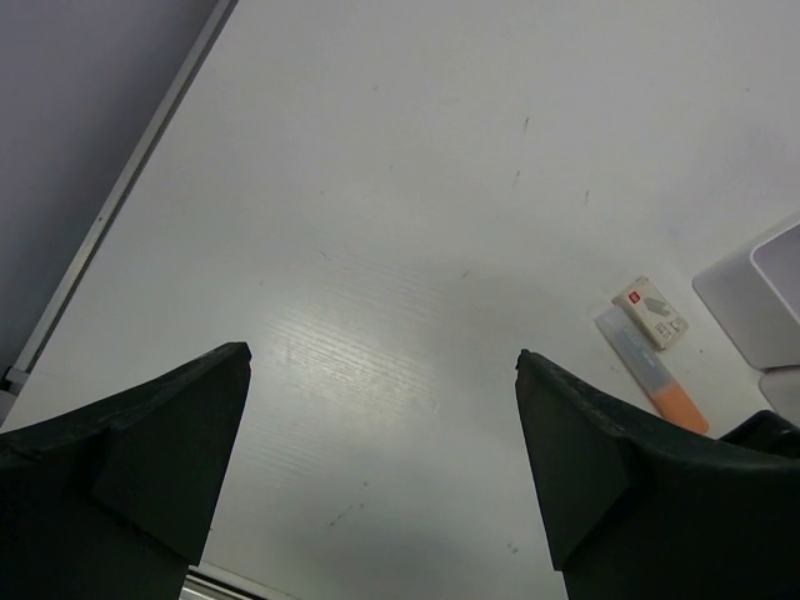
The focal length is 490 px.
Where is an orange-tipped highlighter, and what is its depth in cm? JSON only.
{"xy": [653, 375], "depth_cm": 38.0}
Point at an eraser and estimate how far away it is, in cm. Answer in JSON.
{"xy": [653, 313], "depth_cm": 39.1}
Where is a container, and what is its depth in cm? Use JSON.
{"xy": [763, 293], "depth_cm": 35.3}
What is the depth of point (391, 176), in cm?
42.6
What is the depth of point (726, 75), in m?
0.469
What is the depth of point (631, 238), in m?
0.423
